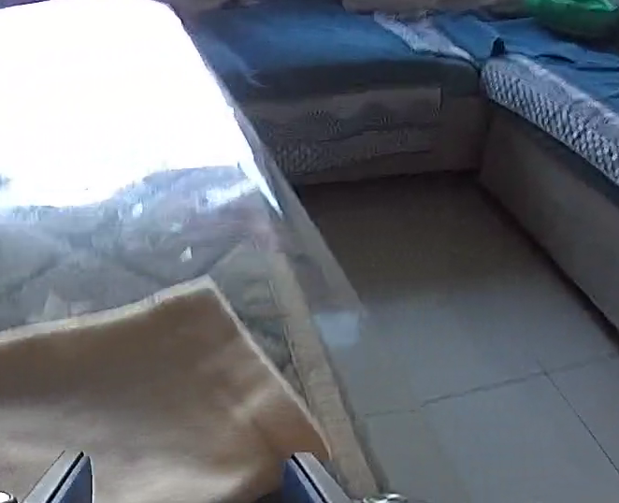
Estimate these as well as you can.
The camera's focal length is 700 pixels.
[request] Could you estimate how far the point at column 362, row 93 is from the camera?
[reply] 1.473 metres
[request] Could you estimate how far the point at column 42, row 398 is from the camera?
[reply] 0.190 metres
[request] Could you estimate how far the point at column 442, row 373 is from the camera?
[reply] 1.164 metres
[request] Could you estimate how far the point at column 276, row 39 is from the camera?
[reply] 1.538 metres
